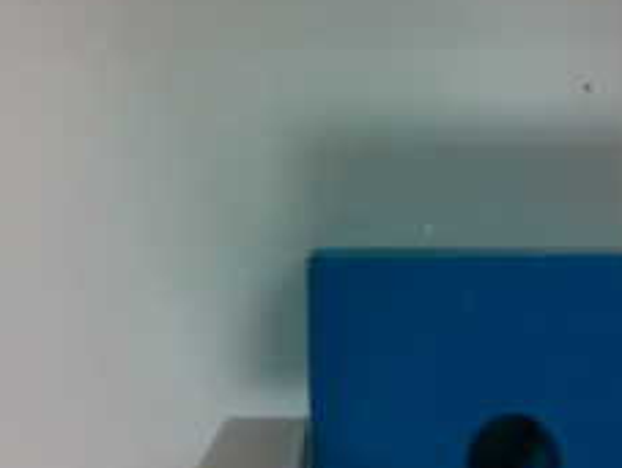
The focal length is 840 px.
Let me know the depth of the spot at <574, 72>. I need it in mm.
About 169 millimetres.
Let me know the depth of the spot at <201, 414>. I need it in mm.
About 172 millimetres.
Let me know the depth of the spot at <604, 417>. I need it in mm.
About 128 millimetres.
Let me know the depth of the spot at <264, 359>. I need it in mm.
About 171 millimetres.
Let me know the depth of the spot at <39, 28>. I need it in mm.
About 171 millimetres.
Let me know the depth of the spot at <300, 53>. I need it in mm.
About 170 millimetres.
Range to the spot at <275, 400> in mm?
About 171 millimetres.
